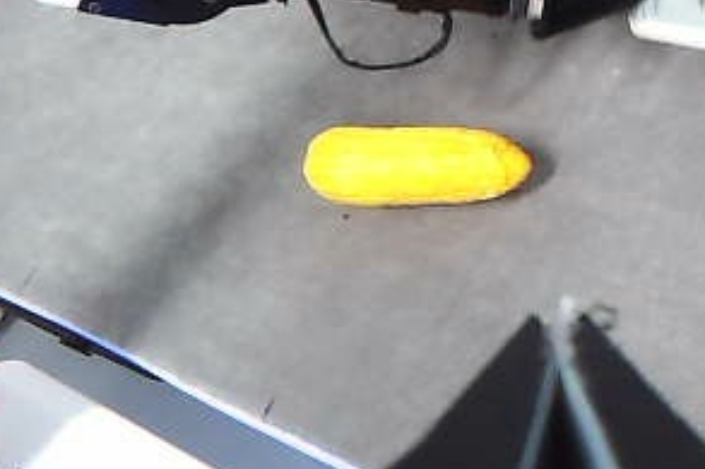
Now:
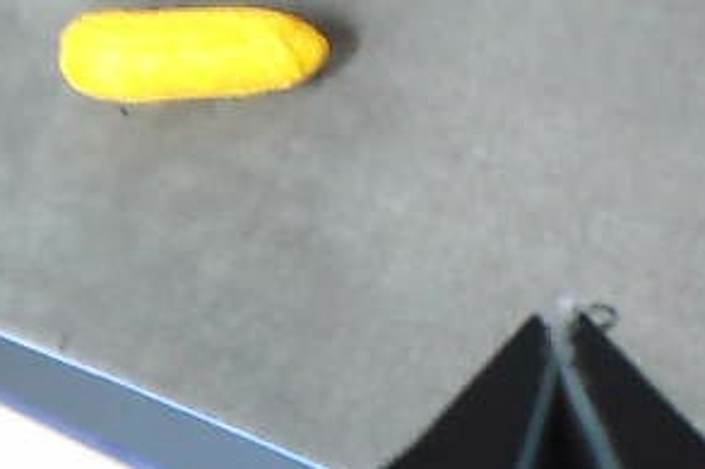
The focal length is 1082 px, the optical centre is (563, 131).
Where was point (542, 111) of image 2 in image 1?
out of view
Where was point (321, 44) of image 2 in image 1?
[526, 162]
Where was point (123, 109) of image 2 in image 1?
[346, 214]
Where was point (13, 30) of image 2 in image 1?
[260, 147]
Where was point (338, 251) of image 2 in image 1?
hidden
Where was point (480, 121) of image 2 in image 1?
[658, 237]
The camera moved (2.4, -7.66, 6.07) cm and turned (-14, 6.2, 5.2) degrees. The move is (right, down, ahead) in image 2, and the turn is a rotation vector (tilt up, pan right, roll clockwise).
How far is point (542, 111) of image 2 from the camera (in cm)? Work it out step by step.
Same point in image 1: out of view, so can't triangulate
Depth by eye ≈ 46.7 cm
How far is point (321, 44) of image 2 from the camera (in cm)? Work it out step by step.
Same point in image 1: (526, 162)
Lens distortion: small
Corrected for the turn = (526, 162) rotated by (14, -6.2, -5.2) degrees = (396, -98)
Parallax in y = -98 − 44 = -142 px
Pixels from centre = -98 − 131 = -229 px
Depth = (focal length × move down − pixels from centre × move ahead) ÷ parallax = (1082 × (-7.66) − (-229) × 6.07) ÷ (-142) = (-8288.12 − (-1390.03)) ÷ (-142) = -6898.09 ÷ (-142) = 48.6 cm
